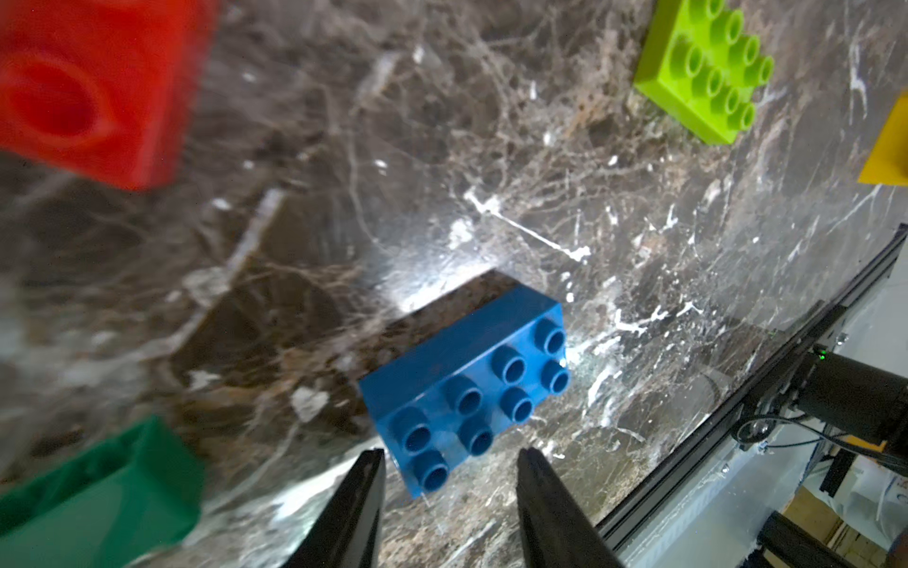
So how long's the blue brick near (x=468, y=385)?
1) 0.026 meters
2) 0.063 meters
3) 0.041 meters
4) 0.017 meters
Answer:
2)
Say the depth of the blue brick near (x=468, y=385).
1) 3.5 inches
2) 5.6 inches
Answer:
1)
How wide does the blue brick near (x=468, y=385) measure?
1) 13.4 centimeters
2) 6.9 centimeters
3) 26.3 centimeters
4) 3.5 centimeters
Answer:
4)
